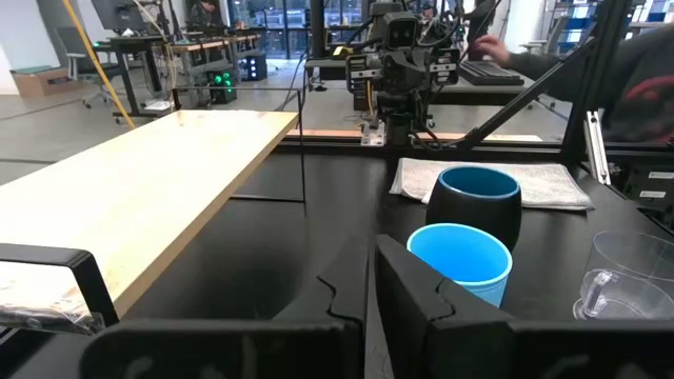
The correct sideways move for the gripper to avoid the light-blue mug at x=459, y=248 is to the left.
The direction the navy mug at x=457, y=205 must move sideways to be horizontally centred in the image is left.
